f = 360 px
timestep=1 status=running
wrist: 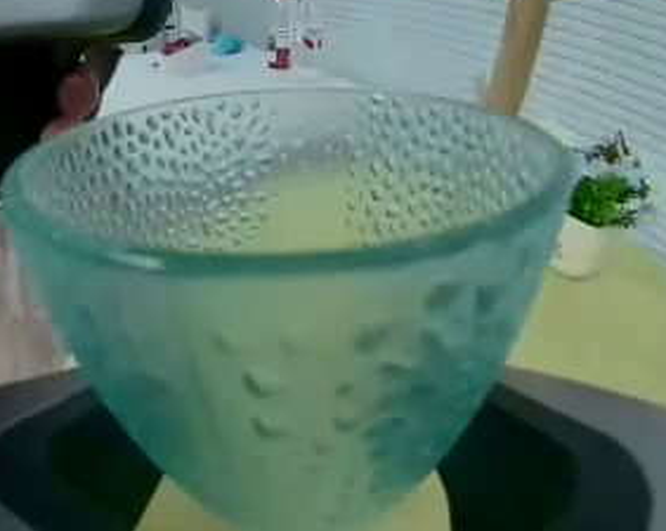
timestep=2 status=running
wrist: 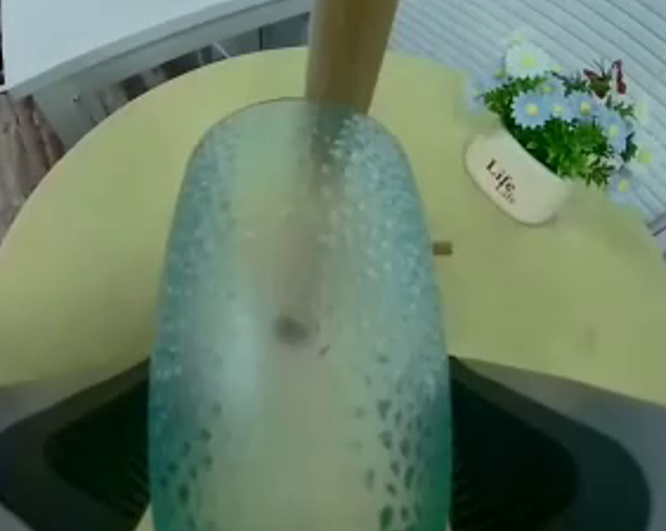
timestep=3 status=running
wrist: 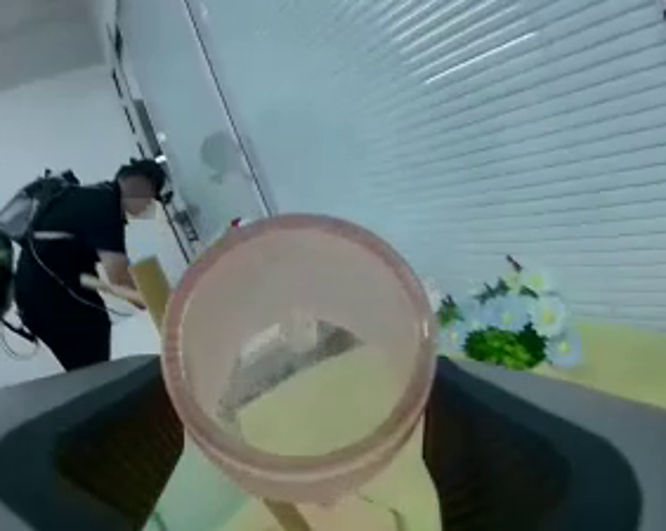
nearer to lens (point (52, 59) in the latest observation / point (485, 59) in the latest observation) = point (485, 59) in the latest observation
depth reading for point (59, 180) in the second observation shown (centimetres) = 33
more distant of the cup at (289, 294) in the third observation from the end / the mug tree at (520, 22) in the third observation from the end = mug tree
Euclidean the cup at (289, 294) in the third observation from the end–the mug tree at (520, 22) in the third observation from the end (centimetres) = 18
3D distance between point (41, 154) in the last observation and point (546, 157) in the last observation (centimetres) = 331
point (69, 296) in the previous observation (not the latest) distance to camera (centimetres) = 29
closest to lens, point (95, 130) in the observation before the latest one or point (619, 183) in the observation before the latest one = point (619, 183) in the observation before the latest one
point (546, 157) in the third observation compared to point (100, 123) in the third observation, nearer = point (546, 157) in the third observation
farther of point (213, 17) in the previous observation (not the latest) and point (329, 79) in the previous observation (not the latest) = point (213, 17) in the previous observation (not the latest)
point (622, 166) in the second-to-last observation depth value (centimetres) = 26
